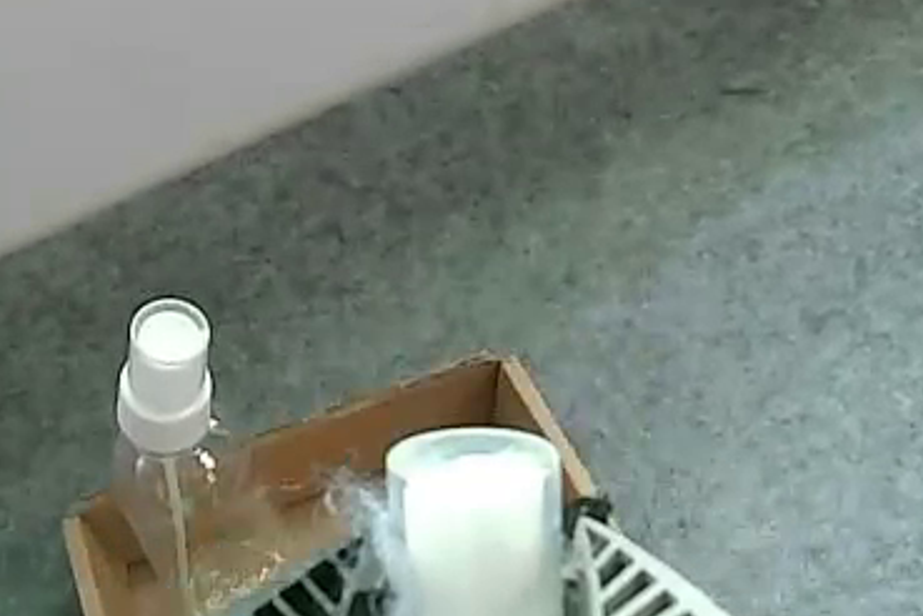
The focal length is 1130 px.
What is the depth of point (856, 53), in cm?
52.1
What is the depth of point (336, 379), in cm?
42.2
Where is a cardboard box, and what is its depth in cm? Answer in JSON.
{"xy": [138, 614], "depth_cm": 36.8}
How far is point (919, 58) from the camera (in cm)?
51.7
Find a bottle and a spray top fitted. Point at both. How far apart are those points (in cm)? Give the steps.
Bottle: at (206, 524), depth ≈ 32.7 cm
Spray top fitted: at (166, 381), depth ≈ 25.7 cm
Gap in the image plane ≈ 4.1 cm
Depth gap = 32.7 - 25.7 = 7.0 cm
Straight-line distance = √(gap in the image plane² + depth gap²) = √(4.1² + 7.0²) = 8.1 cm
